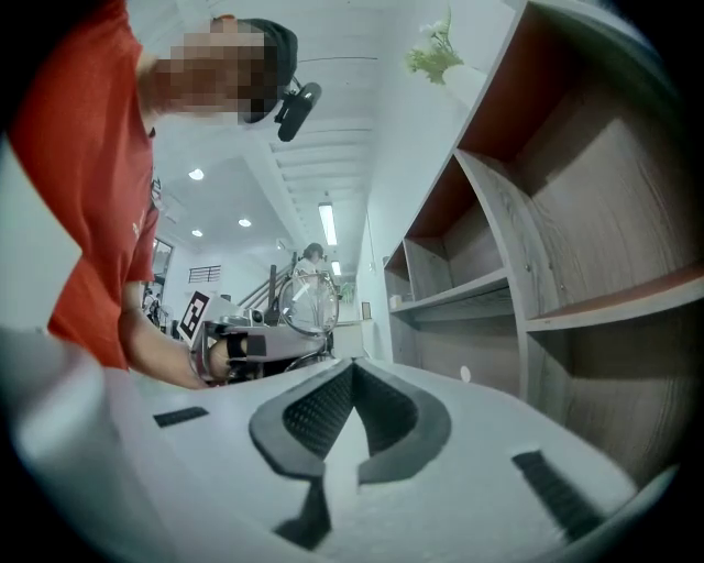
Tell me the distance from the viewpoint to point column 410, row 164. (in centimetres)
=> 68
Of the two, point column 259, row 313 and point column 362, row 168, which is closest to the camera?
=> point column 259, row 313
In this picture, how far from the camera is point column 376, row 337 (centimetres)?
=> 198
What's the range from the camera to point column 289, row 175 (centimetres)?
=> 203
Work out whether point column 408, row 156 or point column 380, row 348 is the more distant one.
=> point column 380, row 348
